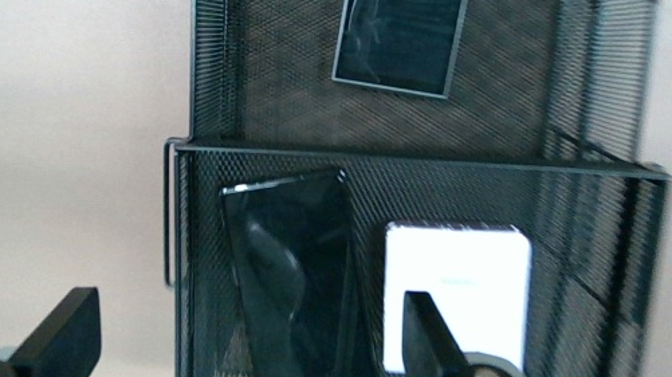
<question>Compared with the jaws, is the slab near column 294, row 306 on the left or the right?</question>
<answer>Right.</answer>
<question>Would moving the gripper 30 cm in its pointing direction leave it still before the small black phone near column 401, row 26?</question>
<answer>No.</answer>
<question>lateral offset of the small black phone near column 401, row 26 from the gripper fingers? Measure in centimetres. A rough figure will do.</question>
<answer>Right by 8 cm.</answer>
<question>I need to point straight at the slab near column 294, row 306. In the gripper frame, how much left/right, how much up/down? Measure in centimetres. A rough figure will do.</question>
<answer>Right by 1 cm and down by 6 cm.</answer>
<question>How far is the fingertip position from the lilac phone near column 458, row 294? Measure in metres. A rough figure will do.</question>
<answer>0.16 m.</answer>
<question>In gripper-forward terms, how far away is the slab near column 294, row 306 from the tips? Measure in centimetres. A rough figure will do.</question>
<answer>12 cm.</answer>
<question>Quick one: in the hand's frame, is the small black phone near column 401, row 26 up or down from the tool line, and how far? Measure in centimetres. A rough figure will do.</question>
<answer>Up by 10 cm.</answer>
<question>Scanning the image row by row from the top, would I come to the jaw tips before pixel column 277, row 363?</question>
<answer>Yes.</answer>
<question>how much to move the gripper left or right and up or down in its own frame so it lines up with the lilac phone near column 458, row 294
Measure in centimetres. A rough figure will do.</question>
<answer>Right by 10 cm and down by 5 cm.</answer>
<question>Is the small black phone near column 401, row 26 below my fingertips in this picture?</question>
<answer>No.</answer>
